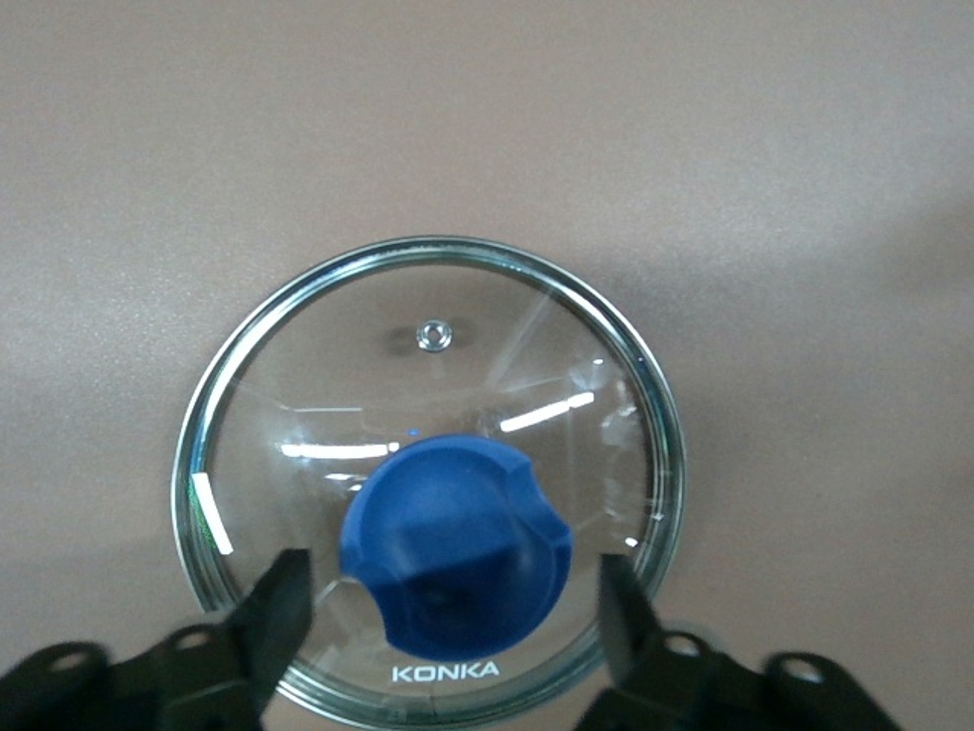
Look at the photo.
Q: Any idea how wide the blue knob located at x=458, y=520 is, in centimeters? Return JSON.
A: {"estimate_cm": 5.2}
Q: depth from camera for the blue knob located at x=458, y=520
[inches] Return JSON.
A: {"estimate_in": 6.2}
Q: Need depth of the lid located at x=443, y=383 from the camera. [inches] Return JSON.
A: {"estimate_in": 8.0}
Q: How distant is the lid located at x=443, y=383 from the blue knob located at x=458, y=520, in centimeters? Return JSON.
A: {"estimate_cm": 6.0}
